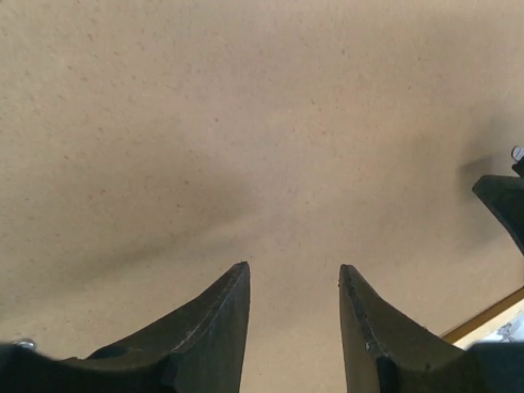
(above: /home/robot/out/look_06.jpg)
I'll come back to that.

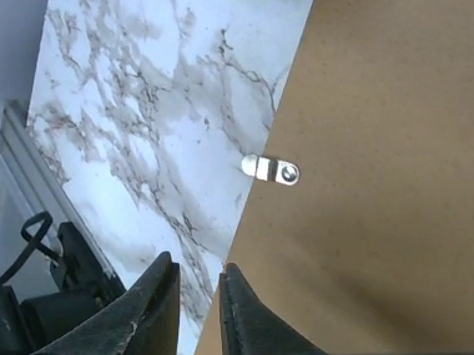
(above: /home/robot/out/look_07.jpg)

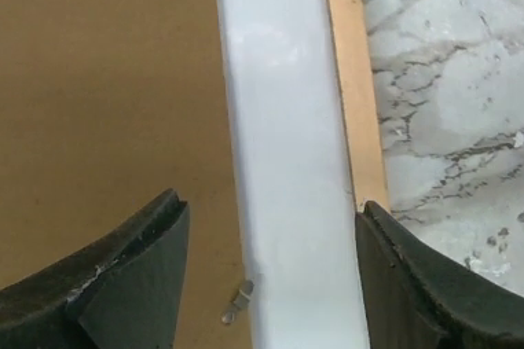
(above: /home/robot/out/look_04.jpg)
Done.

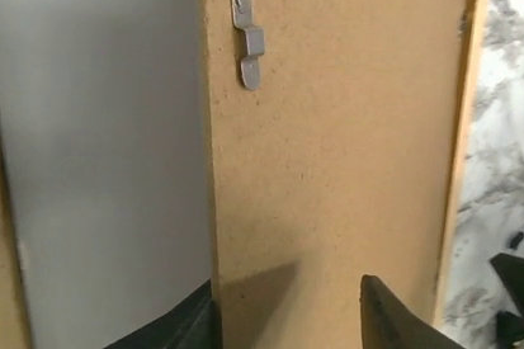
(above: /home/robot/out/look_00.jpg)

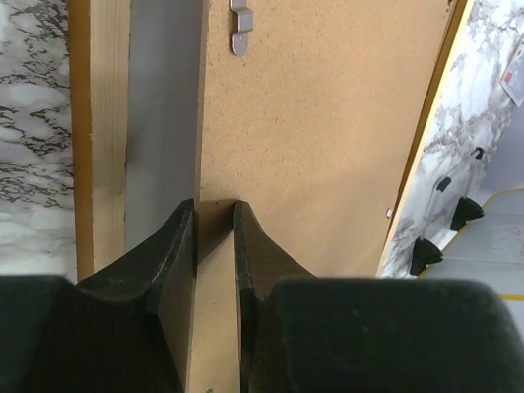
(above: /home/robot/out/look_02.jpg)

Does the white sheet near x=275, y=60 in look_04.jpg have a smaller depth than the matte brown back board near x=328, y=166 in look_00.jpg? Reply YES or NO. NO.
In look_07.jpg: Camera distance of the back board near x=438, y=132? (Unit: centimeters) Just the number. 12.8
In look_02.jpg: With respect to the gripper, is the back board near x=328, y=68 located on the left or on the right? right
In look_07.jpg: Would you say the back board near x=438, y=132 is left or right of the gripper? right
